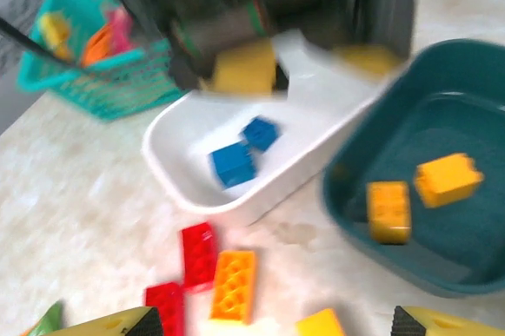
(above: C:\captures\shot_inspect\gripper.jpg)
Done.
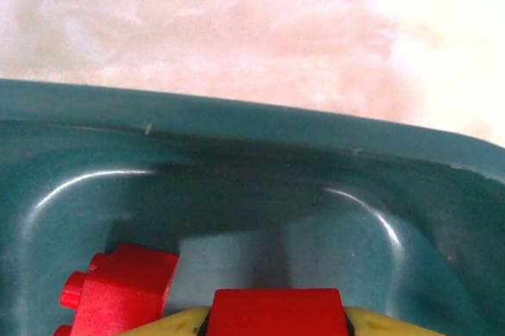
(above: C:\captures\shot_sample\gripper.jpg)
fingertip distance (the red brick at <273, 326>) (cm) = 1.7
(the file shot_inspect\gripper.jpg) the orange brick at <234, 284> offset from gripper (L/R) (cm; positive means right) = -3.8
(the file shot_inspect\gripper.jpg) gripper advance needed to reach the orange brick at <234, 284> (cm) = 17.8
